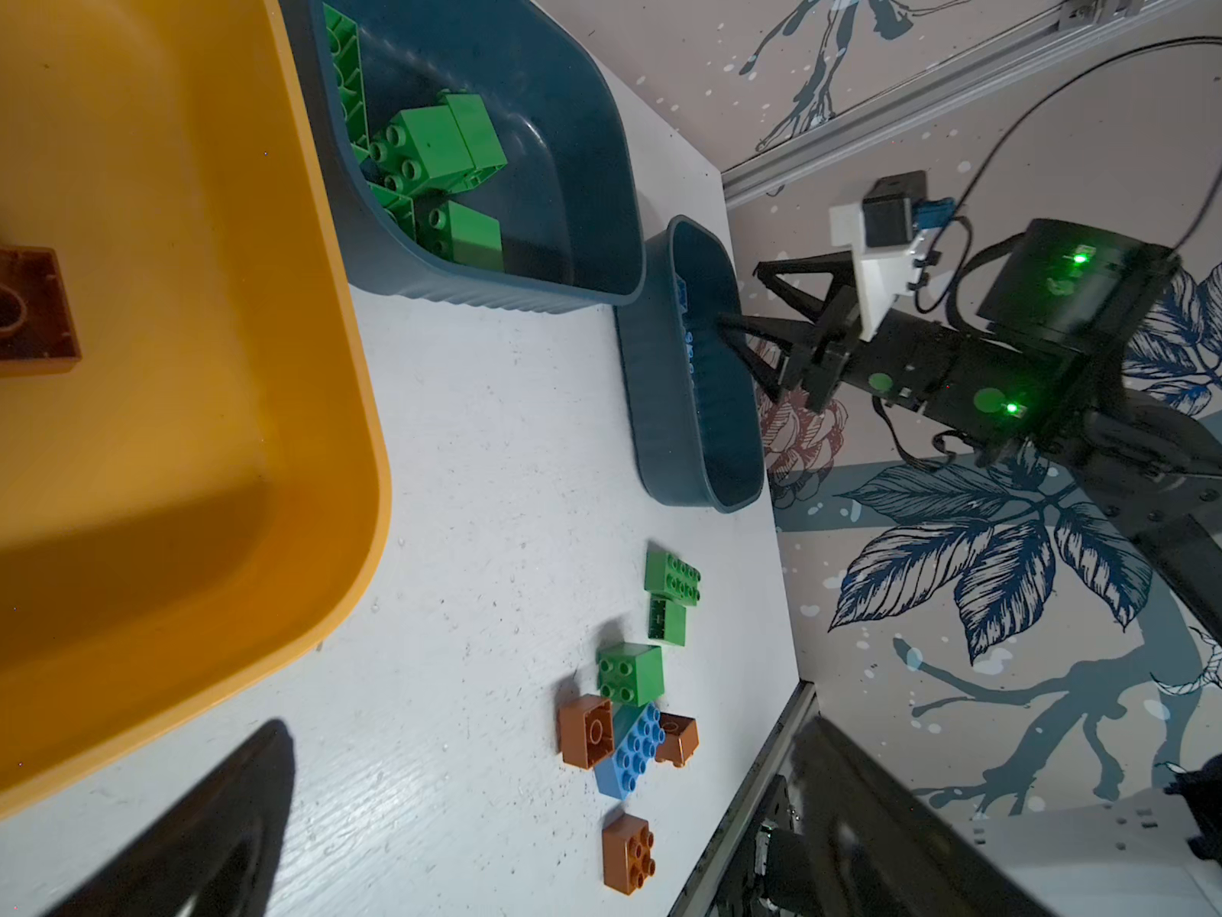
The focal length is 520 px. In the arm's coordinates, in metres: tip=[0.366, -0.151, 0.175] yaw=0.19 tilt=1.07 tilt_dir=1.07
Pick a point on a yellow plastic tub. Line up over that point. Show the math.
Yellow plastic tub: at (75, 565)
Going straight down, the gripper lands at: (212, 676)
Gap right in the picture ≈ -0.047 m
Gap up in the picture ≈ 0.036 m
Picture right, in the arm's axes = (cos(yaw), sin(yaw)) = (cos(0.19), sin(0.19)) = (0.982, 0.189)
Picture up, in the arm's axes = (-sin(yaw), cos(yaw)) = (-0.189, 0.982)
Move = gap right × picture right + gap up × picture up = -0.047 × (0.982, 0.189) + 0.036 × (-0.189, 0.982) = (-0.053, 0.026) m
Goal = tip + move = (0.366, -0.151) + (-0.053, 0.026) = (0.313, -0.125) m
Distance to move = √((-0.053)² + 0.026²) = 0.059 m
Lined up already (within 0.02 m)? 0.059 ≥ 0.02, so no
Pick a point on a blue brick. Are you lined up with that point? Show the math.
Blue brick: at (635, 720)
Going straight down, the gripper lands at: (212, 676)
Gap right in the picture ≈ 0.279 m
Gap up in the picture ≈ -0.052 m
Picture right, in the arm's axes = (cos(yaw), sin(yaw)) = (cos(0.19), sin(0.19)) = (0.982, 0.189)
Picture up, in the arm's axes = (-sin(yaw), cos(yaw)) = (-0.189, 0.982)
Move = gap right × picture right + gap up × picture up = 0.279 × (0.982, 0.189) + (-0.052) × (-0.189, 0.982) = (0.284, 0.002) m
Goal = tip + move = (0.366, -0.151) + (0.284, 0.002) = (0.650, -0.149) m
Distance to move = √(0.284² + 0.002²) = 0.284 m
Lined up (within 0.02 m)? 0.284 ≥ 0.02, so no
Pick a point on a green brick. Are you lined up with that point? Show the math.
Green brick: at (670, 581)
Going straight down, the gripper lands at: (212, 676)
Gap right in the picture ≈ 0.337 m
Gap up in the picture ≈ 0.042 m
Picture right, in the arm's axes = (cos(yaw), sin(yaw)) = (cos(0.19), sin(0.19)) = (0.982, 0.189)
Picture up, in the arm's axes = (-sin(yaw), cos(yaw)) = (-0.189, 0.982)
Move = gap right × picture right + gap up × picture up = 0.337 × (0.982, 0.189) + 0.042 × (-0.189, 0.982) = (0.323, 0.105) m
Goal = tip + move = (0.366, -0.151) + (0.323, 0.105) = (0.689, -0.046) m
Distance to move = √(0.323² + 0.105²) = 0.340 m
Lined up (within 0.02 m)? 0.340 ≥ 0.02, so no
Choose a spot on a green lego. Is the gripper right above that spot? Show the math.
Green lego: at (630, 663)
Going straight down, the gripper lands at: (212, 676)
Gap right in the picture ≈ 0.256 m
Gap up in the picture ≈ -0.013 m, after correcting for the viewing angle (in raw pixels, the point is above the landing spot)
Picture right, in the arm's axes = (cos(yaw), sin(yaw)) = (cos(0.19), sin(0.19)) = (0.982, 0.189)
Picture up, in the arm's axes = (-sin(yaw), cos(yaw)) = (-0.189, 0.982)
Move = gap right × picture right + gap up × picture up = 0.256 × (0.982, 0.189) + (-0.013) × (-0.189, 0.982) = (0.254, 0.036) m
Goal = tip + move = (0.366, -0.151) + (0.254, 0.036) = (0.620, -0.115) m
Distance to move = √(0.254² + 0.036²) = 0.257 m
Lined up (within 0.02 m)? 0.257 ≥ 0.02, so no
